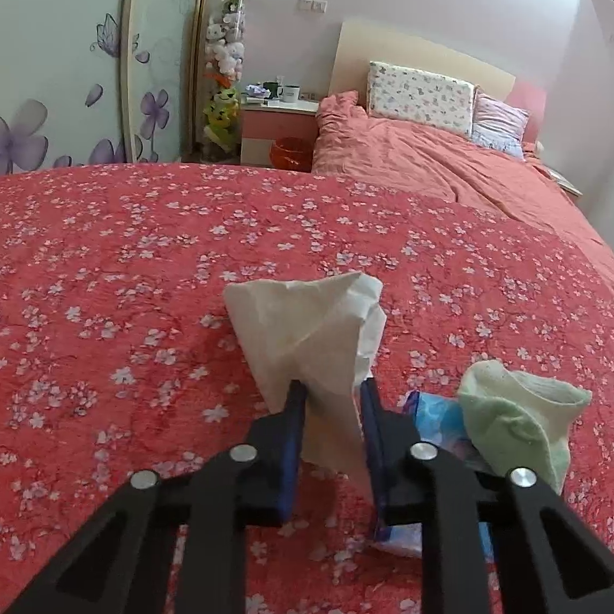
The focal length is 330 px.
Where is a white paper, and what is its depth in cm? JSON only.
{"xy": [283, 335], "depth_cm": 12.5}
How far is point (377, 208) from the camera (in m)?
0.295
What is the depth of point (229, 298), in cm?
14.8
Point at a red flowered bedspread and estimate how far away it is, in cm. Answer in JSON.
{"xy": [75, 354], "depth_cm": 13.8}
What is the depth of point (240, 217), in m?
0.245
